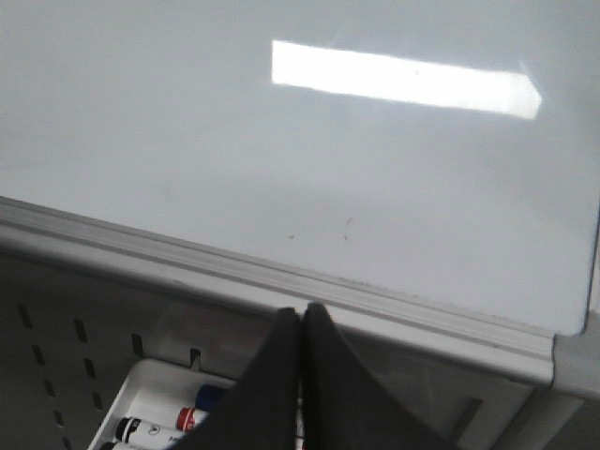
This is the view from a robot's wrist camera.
sideways offset the small white tray located at column 155, row 395 vs gripper
93 millimetres to the left to line up with the small white tray located at column 155, row 395.
in gripper-cam coordinates, is the small white tray located at column 155, row 395 an up move or a down move?
Go down to aim at the small white tray located at column 155, row 395.
Still short of the small white tray located at column 155, row 395 after the jaws advance 300 millimetres straight ahead?
no
